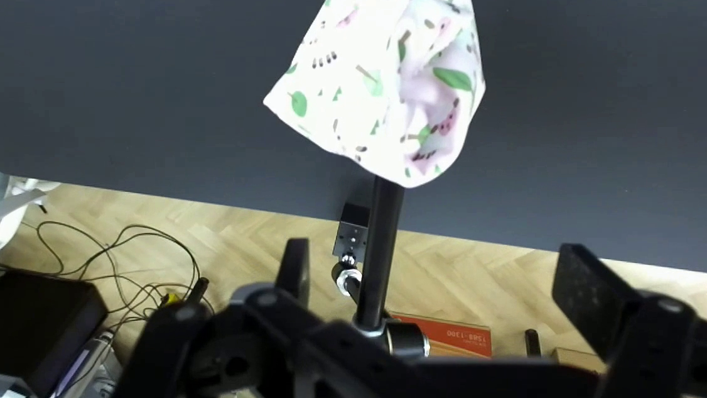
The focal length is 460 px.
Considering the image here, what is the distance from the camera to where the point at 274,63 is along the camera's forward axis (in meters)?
0.476

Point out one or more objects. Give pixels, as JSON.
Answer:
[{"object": "table cloth", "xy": [383, 83]}]

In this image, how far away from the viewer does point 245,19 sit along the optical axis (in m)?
0.452

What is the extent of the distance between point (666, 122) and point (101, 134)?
634 mm

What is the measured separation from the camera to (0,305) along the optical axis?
7.107 feet

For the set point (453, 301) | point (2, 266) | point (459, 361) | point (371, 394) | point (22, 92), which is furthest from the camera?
point (2, 266)

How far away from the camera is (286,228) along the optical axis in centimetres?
179.5

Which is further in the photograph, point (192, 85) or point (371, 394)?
point (192, 85)

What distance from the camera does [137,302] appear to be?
2.284m

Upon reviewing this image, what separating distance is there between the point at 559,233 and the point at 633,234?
8.1 cm

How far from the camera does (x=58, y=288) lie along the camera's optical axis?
2.240 meters

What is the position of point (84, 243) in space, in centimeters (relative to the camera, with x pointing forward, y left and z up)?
(205.5, 120.9, -19.8)

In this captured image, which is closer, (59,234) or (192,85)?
(192,85)

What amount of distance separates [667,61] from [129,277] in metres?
2.257

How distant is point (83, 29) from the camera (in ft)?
1.606

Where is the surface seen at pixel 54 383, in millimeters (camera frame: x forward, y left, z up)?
(2085, 1370, -846)

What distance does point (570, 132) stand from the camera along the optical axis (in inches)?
18.59

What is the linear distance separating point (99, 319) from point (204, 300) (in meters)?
0.639
